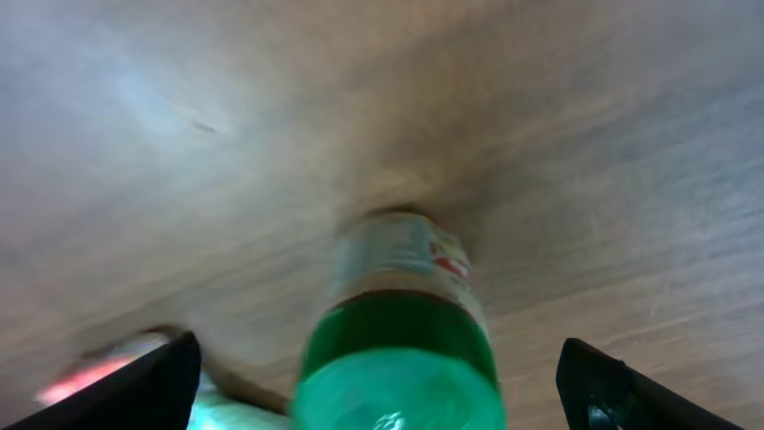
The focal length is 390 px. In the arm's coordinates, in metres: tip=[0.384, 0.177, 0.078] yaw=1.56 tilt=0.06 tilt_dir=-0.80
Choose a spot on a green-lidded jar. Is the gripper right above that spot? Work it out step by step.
Green-lidded jar: at (399, 374)
Going straight down, the gripper lands at: (380, 311)
Offset right in the image ≈ 0.006 m
Offset up in the image ≈ -0.011 m
Image right, in the arm's axes = (cos(yaw), sin(yaw)) = (cos(1.56), sin(1.56)) = (0.011, 1.000)
Image up, in the arm's axes = (-sin(yaw), cos(yaw)) = (-1.000, 0.011)
Move = offset right * image right + offset up * image up = 0.006 * (0.011, 1.000) + (-0.011) * (-1.000, 0.011) = (0.011, 0.006) m
Goal = tip + move = (0.384, 0.177) + (0.011, 0.006) = (0.395, 0.183) m
Distance to move = sqrt(0.011^2 + 0.006^2) = 0.013 m
Lined up (within 0.02 m)? 0.013 < 0.02, so yes
